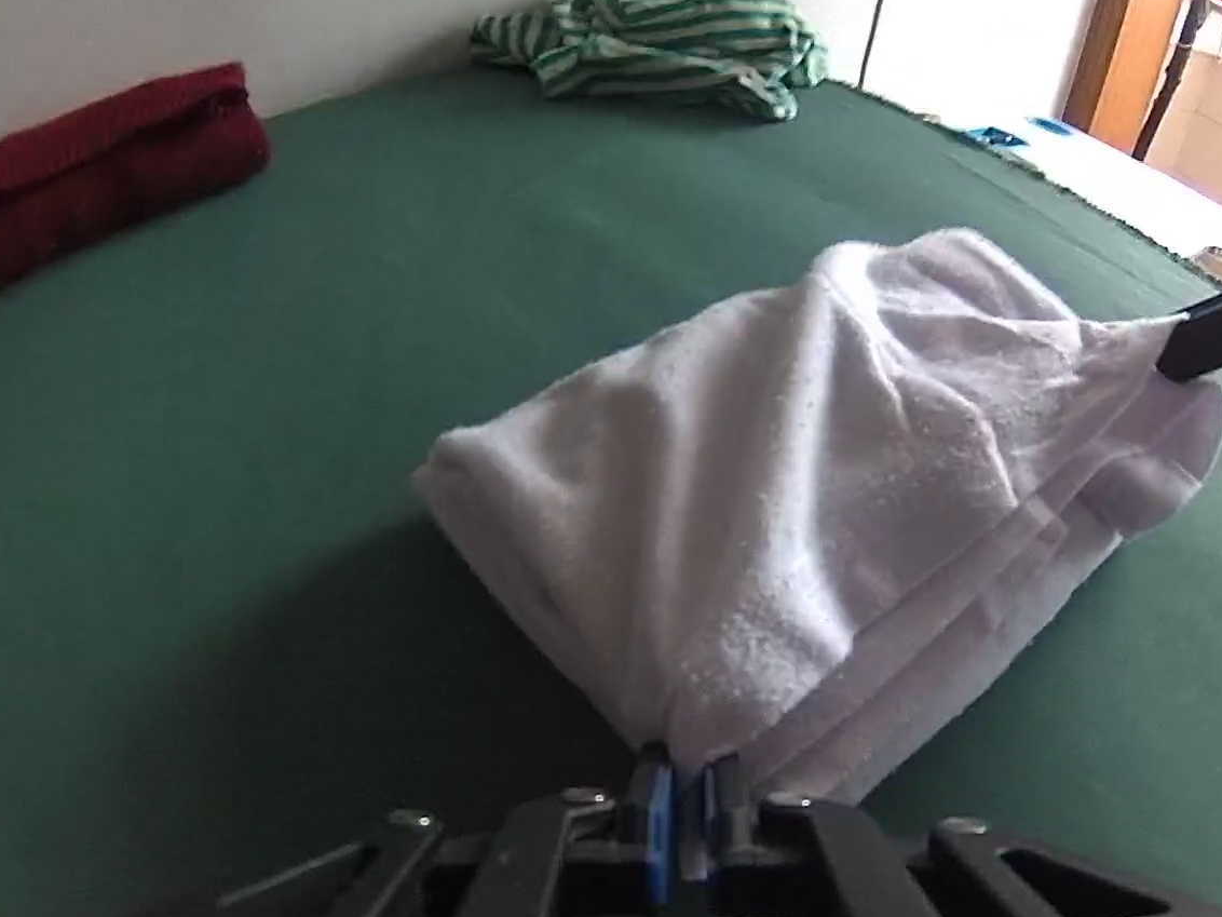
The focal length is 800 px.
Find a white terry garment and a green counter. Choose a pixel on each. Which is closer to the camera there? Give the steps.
White terry garment: at (823, 487), depth ≈ 18.2 cm
Green counter: at (250, 412), depth ≈ 27.1 cm
Comparison: 18.2 < 27.1
Closer to the camera: white terry garment
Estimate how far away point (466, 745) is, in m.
0.196
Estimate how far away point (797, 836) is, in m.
0.101
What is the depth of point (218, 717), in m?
0.190
